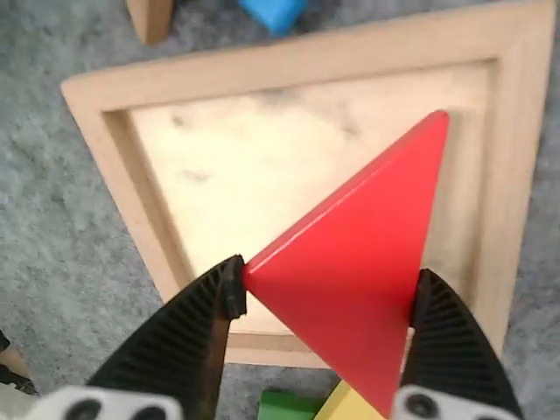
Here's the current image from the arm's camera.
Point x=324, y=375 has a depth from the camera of 7 inches.
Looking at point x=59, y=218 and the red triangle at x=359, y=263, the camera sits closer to the red triangle at x=359, y=263.
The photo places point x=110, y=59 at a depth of 5 inches.
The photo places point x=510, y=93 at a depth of 4 inches.
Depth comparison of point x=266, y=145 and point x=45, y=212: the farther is point x=45, y=212.
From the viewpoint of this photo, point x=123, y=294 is 7 inches away.
